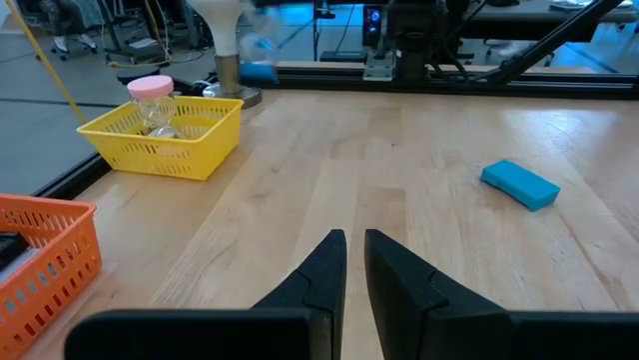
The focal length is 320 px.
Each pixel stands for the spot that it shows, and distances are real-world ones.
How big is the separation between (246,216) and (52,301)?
15.3cm

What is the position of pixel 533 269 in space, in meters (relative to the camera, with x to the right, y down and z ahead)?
(0.164, 0.066, 0.248)

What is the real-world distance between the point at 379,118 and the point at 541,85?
0.283 metres

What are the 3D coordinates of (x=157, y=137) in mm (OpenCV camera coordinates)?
(-174, -49, 340)

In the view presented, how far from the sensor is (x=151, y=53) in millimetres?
3612

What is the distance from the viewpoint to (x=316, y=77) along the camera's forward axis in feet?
1.939

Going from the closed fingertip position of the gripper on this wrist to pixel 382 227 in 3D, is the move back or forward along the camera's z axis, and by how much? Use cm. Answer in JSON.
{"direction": "forward", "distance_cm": 18.3}

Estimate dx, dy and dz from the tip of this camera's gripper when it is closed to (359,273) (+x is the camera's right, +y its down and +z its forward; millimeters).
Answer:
(19, 50, 141)

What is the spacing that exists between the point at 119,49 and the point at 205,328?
175.03 inches

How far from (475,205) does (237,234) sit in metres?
0.228

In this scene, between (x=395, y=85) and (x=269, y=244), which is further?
(x=395, y=85)

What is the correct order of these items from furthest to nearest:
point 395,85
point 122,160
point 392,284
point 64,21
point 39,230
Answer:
1. point 64,21
2. point 395,85
3. point 122,160
4. point 39,230
5. point 392,284

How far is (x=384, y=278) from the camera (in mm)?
81

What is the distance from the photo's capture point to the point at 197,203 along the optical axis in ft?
1.085

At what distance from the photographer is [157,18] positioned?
3.829 m

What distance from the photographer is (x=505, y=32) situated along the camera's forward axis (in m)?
0.792

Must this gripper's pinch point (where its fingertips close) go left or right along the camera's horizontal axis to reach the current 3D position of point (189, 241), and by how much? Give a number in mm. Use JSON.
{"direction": "left", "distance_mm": 128}

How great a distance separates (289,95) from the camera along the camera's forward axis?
570mm

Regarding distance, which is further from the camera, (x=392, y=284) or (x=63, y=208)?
(x=63, y=208)

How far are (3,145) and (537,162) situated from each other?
303.3 cm

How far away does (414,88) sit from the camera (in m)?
0.556

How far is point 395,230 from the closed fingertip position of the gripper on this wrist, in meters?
0.189

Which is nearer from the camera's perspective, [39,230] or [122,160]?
[39,230]

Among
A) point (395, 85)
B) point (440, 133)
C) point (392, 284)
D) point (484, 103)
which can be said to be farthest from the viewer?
point (395, 85)

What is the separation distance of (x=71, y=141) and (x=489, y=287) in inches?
106.91

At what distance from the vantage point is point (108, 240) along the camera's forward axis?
11.41 inches

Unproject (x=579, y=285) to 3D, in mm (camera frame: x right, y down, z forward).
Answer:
(189, 74, 235)
